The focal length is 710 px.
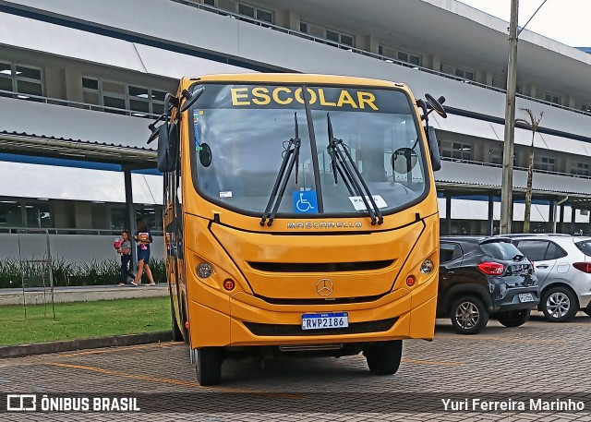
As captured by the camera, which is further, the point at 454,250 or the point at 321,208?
the point at 454,250

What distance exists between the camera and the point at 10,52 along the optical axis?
21.3m

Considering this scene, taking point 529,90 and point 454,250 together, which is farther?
point 529,90

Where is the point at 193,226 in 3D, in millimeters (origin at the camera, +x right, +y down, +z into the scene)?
(-992, 153, 6922)

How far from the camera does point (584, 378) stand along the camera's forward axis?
766 cm

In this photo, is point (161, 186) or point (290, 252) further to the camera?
point (161, 186)

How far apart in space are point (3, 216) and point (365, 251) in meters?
16.9

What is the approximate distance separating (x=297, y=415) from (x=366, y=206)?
7.05ft

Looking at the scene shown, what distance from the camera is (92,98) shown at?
2372 cm

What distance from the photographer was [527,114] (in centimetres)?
4078

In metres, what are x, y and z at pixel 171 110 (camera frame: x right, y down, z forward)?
(-1.45, -1.18, 8.31)

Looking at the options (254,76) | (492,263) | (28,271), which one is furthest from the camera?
(28,271)

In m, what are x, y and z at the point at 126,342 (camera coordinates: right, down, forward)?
(-2.59, 2.02, 10.94)

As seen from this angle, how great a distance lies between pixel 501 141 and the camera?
3972 centimetres

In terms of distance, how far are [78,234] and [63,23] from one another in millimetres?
6699

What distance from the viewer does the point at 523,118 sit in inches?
1596

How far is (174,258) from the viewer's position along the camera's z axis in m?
8.80

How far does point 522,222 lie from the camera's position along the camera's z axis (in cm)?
4091

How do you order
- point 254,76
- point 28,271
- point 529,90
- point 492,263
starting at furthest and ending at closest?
point 529,90, point 28,271, point 492,263, point 254,76

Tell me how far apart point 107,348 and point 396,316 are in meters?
5.32

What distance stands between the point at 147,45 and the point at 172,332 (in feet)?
49.7

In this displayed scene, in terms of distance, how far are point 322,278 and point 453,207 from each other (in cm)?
2972

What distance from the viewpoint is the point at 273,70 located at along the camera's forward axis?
1121 inches
